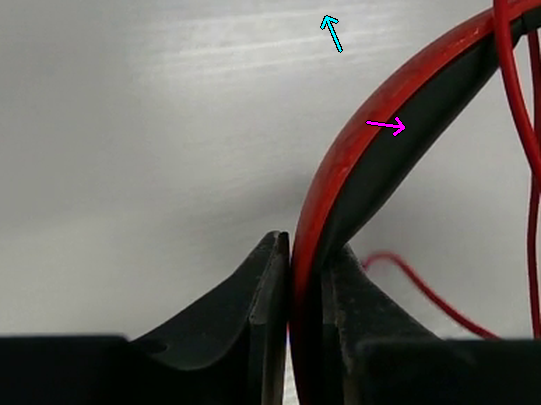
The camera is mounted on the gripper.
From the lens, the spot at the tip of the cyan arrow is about 0.272m away.
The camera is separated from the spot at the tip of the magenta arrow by 0.110m.
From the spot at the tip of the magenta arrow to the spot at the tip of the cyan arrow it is 0.180m.
